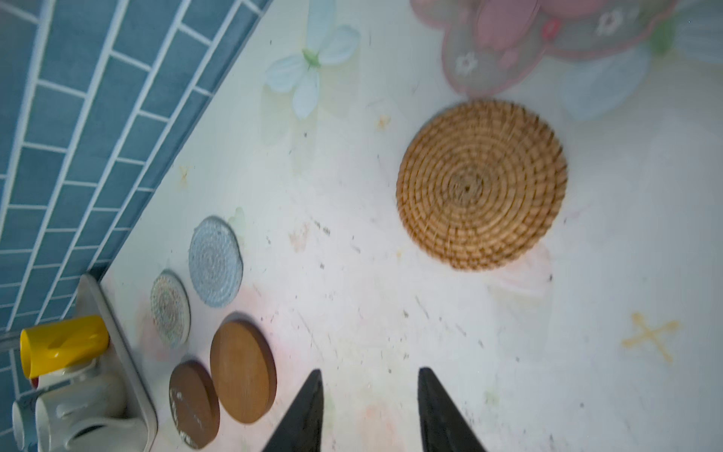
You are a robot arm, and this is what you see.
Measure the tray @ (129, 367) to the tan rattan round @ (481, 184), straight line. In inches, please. 25 inches.
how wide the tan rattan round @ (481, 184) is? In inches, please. 4 inches.
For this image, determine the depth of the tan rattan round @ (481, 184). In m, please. 0.17 meters.
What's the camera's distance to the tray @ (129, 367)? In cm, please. 46 centimeters.
